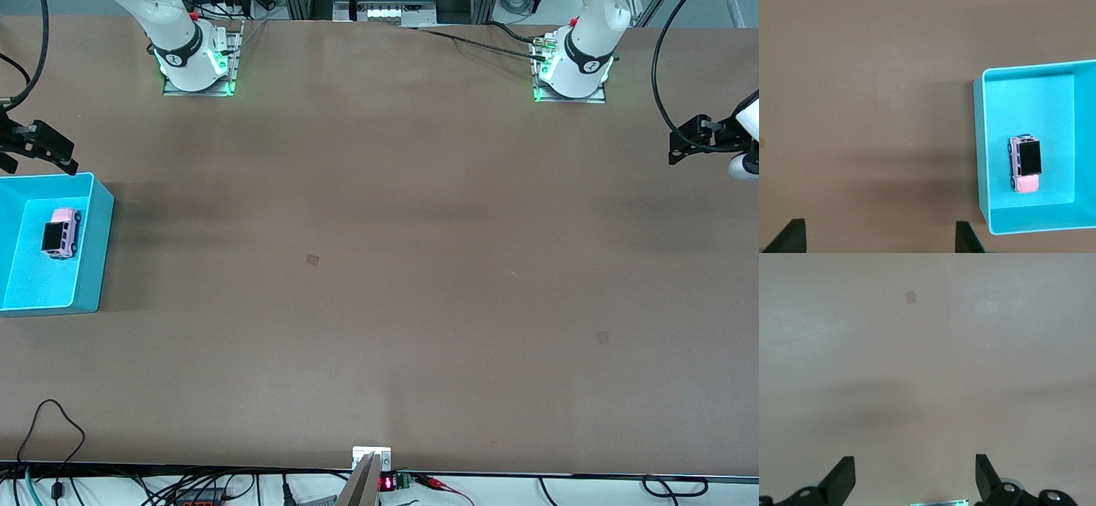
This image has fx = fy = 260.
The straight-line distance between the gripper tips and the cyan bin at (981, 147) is 0.402 m.
